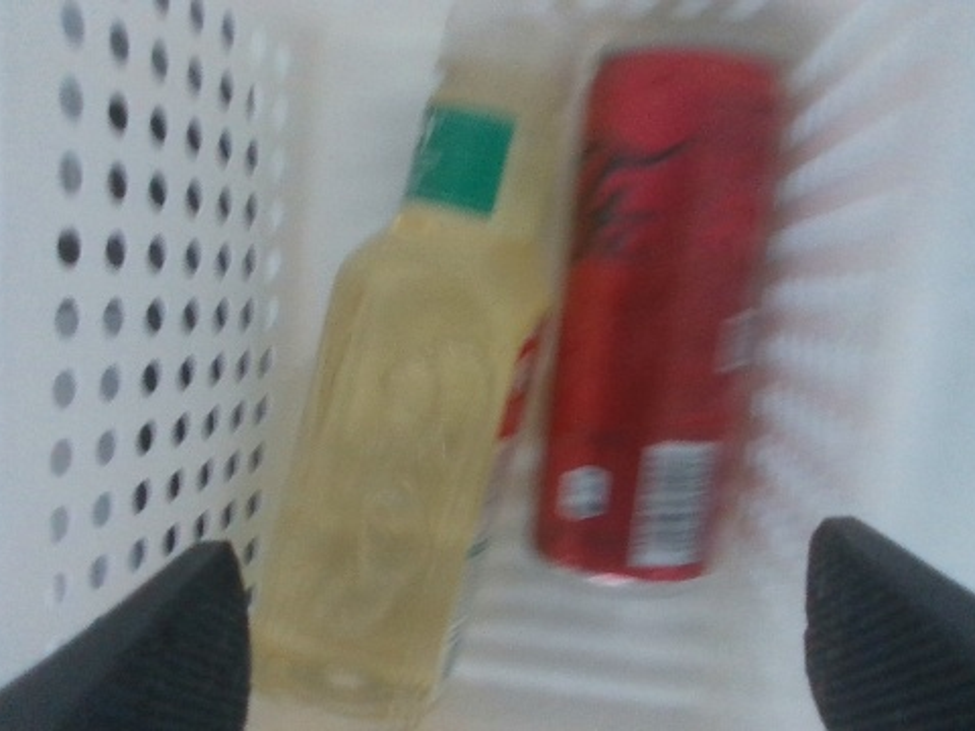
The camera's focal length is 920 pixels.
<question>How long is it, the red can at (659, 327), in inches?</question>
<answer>About 5.7 in</answer>
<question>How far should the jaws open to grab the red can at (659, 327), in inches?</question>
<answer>About 1.9 in</answer>
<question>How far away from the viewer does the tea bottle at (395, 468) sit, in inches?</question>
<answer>About 9.2 in</answer>
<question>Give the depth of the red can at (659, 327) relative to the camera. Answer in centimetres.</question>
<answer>About 24.4 cm</answer>
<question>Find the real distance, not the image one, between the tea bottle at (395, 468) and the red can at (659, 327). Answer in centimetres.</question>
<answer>About 7.8 cm</answer>
